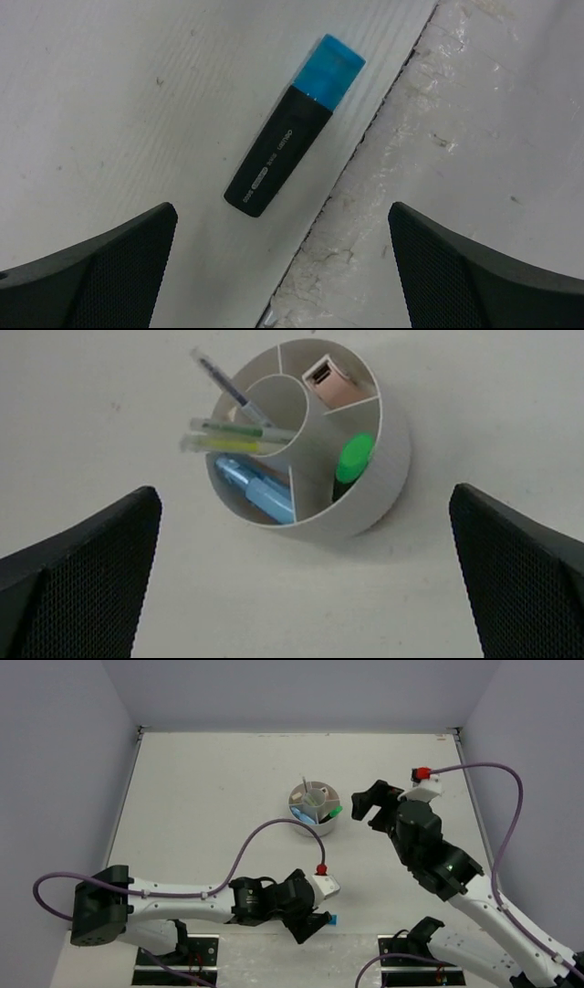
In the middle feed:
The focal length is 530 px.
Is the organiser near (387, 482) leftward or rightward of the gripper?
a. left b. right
b
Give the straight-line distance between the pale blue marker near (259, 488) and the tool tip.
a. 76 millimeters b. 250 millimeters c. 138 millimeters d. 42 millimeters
b
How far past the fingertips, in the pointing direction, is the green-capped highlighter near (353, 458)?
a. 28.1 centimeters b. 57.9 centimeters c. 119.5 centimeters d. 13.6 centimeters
d
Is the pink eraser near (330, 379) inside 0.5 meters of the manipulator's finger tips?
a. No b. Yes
b
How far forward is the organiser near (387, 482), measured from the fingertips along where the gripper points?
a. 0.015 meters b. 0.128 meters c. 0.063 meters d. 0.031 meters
b
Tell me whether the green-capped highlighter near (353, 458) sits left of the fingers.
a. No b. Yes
a
